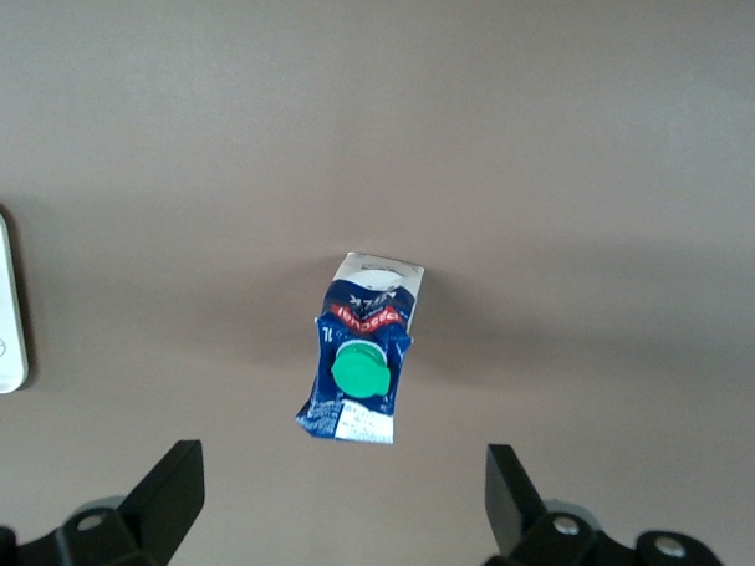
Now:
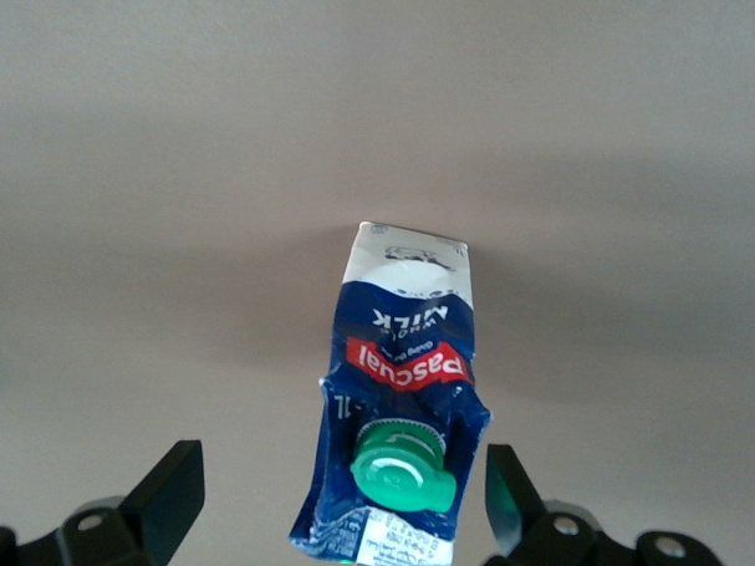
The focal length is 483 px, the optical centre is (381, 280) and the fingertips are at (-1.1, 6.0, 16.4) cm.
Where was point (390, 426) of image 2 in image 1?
[354, 345]
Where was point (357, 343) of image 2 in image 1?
[338, 306]
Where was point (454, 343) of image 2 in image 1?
[396, 308]
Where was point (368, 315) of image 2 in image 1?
[347, 297]
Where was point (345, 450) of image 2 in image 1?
[329, 362]
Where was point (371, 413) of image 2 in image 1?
[343, 338]
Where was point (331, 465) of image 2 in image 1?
[321, 371]
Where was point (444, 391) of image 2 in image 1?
[386, 328]
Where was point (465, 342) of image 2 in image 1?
[404, 310]
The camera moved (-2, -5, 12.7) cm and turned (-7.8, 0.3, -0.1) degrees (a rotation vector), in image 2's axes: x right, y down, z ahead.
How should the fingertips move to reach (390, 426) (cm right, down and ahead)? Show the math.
In image 1: (354, 345)
Lens distortion: small
Without the rotation = (354, 345) rotated by (7.8, -0.3, 0.1) degrees = (352, 279)
Shift in y = 279 - 426 = -147 px
Pixels from centre = 279 - 280 = -1 px
Depth = (focal length * move down - pixels from centre * move ahead) / shift = (483 * (-5) - (-1) * 12.7) / (-147) = (-2415 - (-12.7)) / (-147) = -2402.3 / (-147) = 16.3 cm
Right of the camera = (x - centre x) * depth / focal length = (390 - 381) * 16.3 / 483 = 0.3 cm
Down from the camera = (y - centre y) * depth / focal length = (426 - 280) * 16.3 / 483 = 4.9 cm
From the fingertips = (right, down, depth) - fingertips = (0.3, 4.9, 16.3) - (-1.1, 6.0, 16.4) = (1.4, -1.1, -0.1) cm
Between the fingers? yes
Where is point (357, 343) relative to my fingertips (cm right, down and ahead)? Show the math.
In image 1: (338, 306)
Lens distortion: small
Without the rotation = (338, 306) rotated by (7.8, -0.3, 0.1) degrees = (335, 240)
Shift in y = 240 - 343 = -103 px
Pixels from centre = 240 - 280 = -40 px
Depth = (focal length * move down - pixels from centre * move ahead) / shift = (483 * (-5) - (-40) * 12.7) / (-103) = (-2415 - (-508)) / (-103) = -1907 / (-103) = 18.5 cm
Right of the camera = (x - centre x) * depth / focal length = (357 - 381) * 18.5 / 483 = -0.9 cm
Down from the camera = (y - centre y) * depth / focal length = (343 - 280) * 18.5 / 483 = 2.4 cm
From the fingertips = (right, down, depth) - fingertips = (-0.9, 2.4, 18.5) - (-1.1, 6.0, 16.4) = (0.2, -3.6, 2.1) cm
Between the fingers? no
